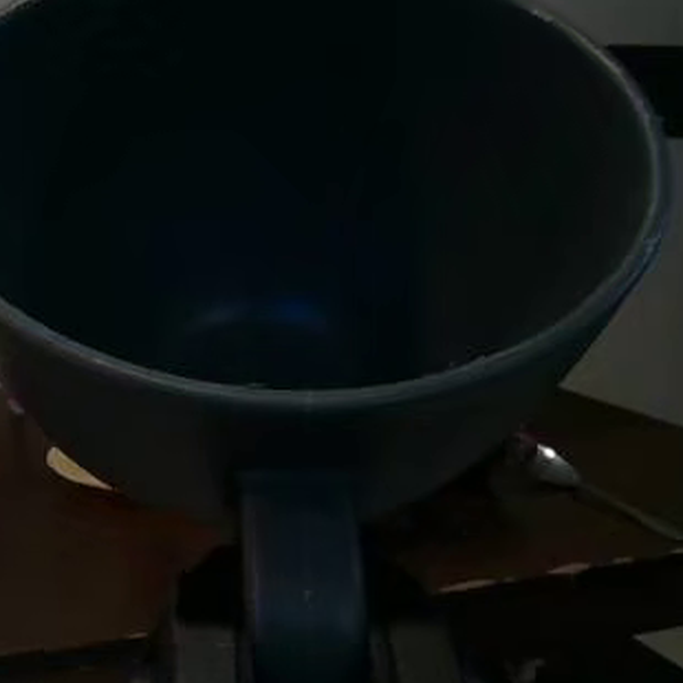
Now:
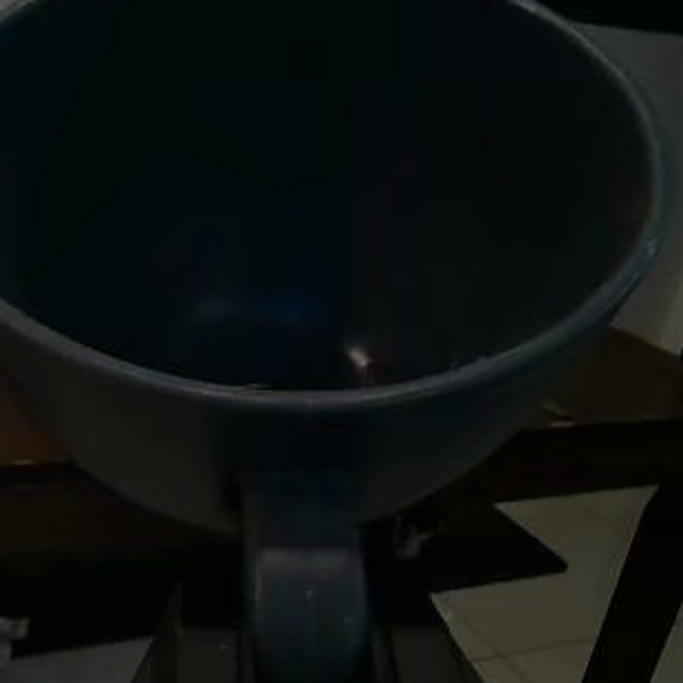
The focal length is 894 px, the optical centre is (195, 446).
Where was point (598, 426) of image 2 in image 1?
out of view
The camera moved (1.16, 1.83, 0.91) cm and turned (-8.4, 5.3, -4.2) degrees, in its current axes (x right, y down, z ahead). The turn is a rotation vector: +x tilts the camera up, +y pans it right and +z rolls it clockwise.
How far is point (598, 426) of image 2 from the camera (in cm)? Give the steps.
In image 1: out of view, so can't triangulate
Depth ≈ 63.9 cm
